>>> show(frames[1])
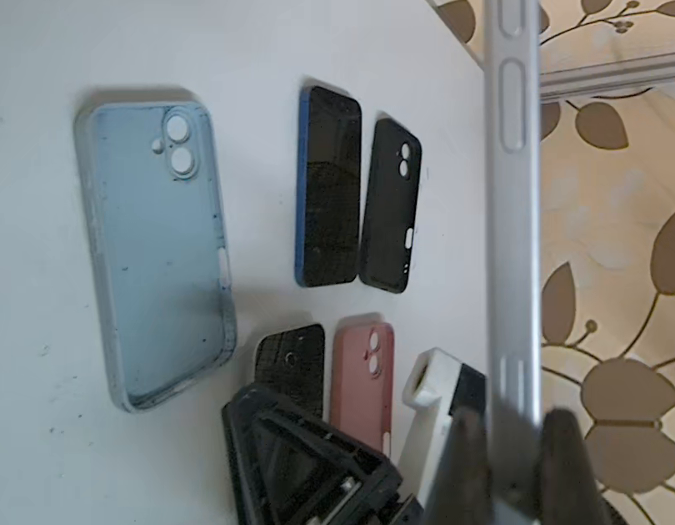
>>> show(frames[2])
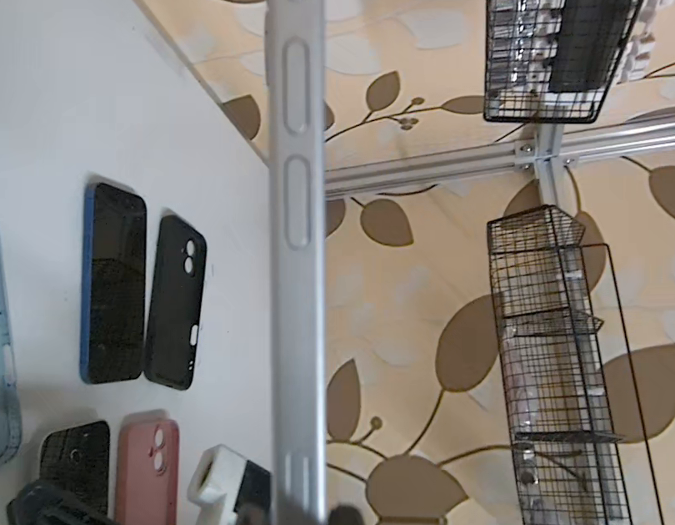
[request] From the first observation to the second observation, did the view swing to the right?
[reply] yes
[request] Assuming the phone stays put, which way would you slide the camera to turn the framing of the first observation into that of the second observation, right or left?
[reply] right
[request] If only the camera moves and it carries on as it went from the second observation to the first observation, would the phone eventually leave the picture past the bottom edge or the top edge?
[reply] the top edge
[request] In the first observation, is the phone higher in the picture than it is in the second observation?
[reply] yes
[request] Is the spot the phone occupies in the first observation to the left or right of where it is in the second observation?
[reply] right
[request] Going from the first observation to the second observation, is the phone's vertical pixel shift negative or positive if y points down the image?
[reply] positive
